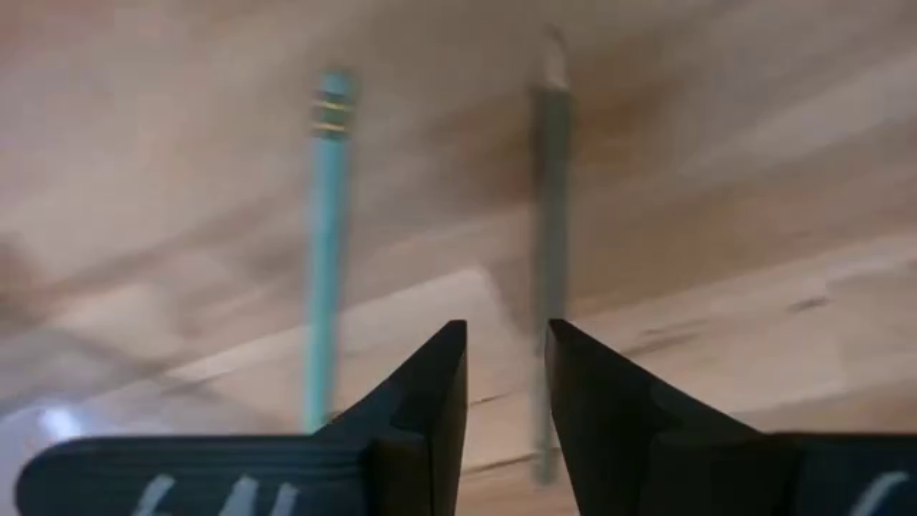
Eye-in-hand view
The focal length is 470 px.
**Question:** Suppose I flip the picture like a mirror. Where does the dark pen at pixel (x=552, y=215) land relative to the teal pencil at pixel (x=328, y=228): right or left?
**Answer:** left

**Question:** If the teal pencil at pixel (x=328, y=228) slides right in the image, does the sideways gap between it and the dark pen at pixel (x=552, y=215) get smaller?
**Answer:** yes

